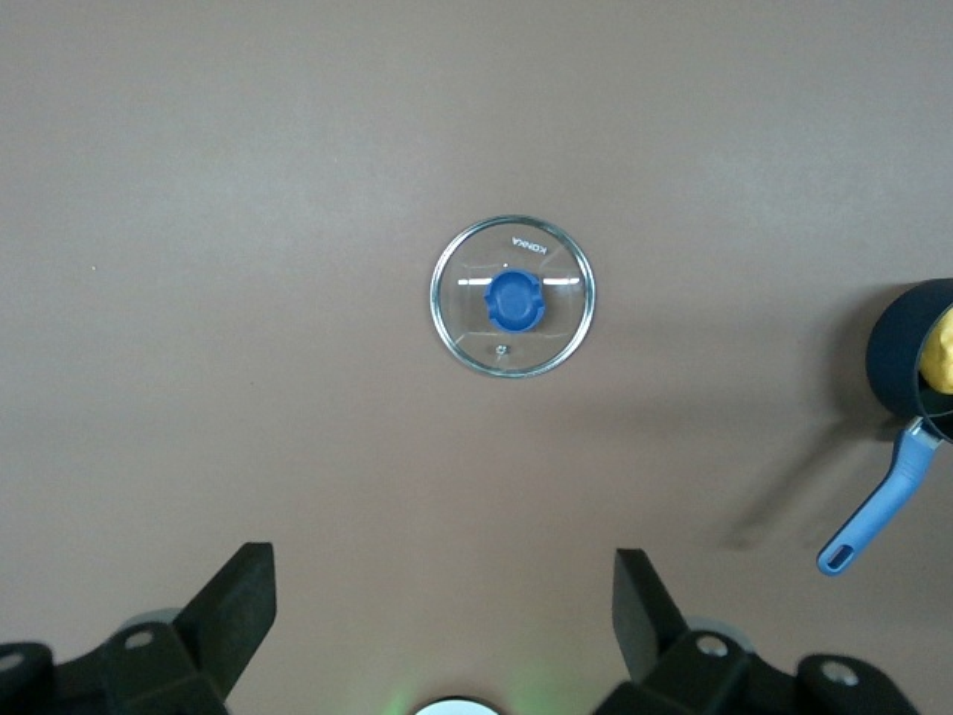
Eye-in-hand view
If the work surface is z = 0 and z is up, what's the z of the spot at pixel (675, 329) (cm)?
It's 0.0 centimeters up.
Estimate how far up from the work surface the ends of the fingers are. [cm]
I'd estimate 46.7 centimeters.
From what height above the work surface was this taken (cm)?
It's 61.7 centimeters up.
